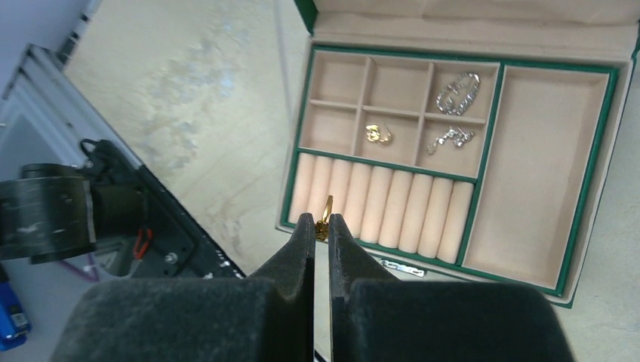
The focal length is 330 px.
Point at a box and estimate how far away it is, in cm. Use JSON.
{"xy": [474, 211], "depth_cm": 23.7}
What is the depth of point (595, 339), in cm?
26.4
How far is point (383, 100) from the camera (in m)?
0.272
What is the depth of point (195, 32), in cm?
38.2
